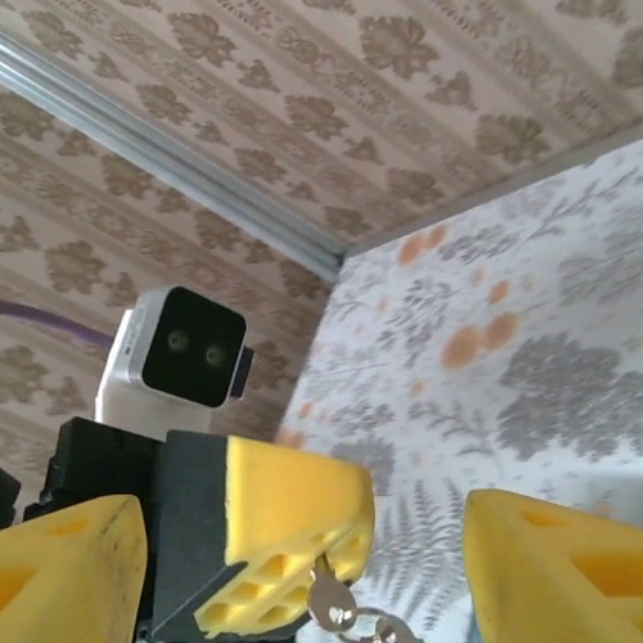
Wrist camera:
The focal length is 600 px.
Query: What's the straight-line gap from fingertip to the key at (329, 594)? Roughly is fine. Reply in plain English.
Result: The gap between the jaw tips and the key at (329, 594) is about 8 cm.
